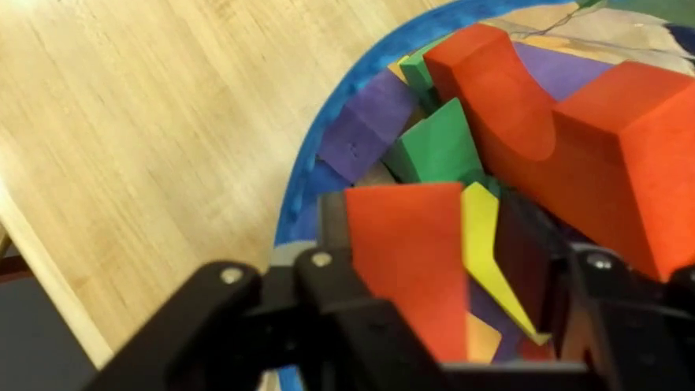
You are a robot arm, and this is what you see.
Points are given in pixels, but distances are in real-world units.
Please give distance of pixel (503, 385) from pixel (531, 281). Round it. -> approx. 6 cm
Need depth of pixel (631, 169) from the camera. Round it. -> approx. 20 cm
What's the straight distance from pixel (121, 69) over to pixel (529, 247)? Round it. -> approx. 44 cm
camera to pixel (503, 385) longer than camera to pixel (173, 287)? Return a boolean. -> false
